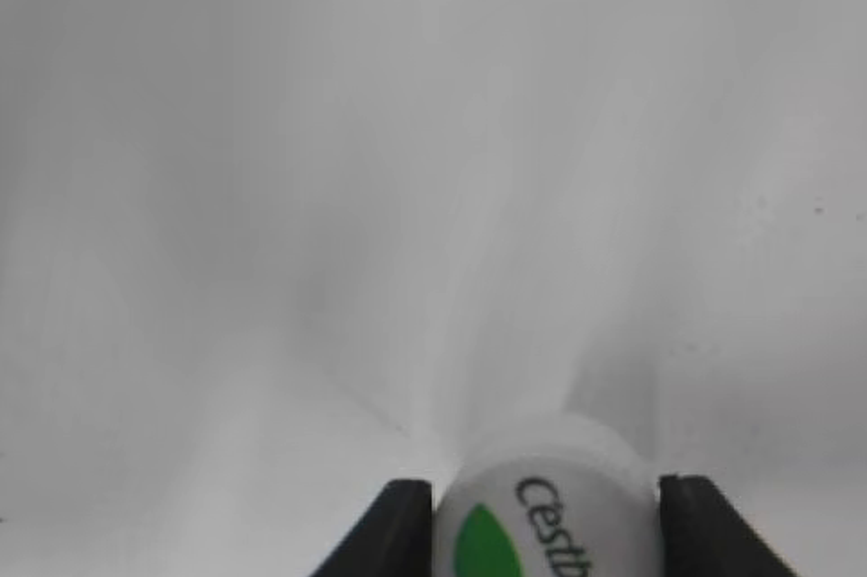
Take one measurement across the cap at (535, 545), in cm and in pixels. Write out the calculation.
Real size ≈ 2.8 cm
Edge pixels: (434, 545), (661, 545)
Size in pixels = 661 − 434 = 227 px
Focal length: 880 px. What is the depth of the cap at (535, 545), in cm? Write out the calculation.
Distance = focal length × real size ÷ size in pixels = 880 × 2.8 ÷ 227 = 10.9 cm
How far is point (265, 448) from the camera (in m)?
0.13
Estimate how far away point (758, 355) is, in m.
0.12
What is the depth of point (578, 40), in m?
0.12
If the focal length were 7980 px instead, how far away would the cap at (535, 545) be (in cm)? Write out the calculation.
Distance = focal length × real size ÷ size in pixels = 7980 × 2.8 ÷ 227 = 98.4 cm
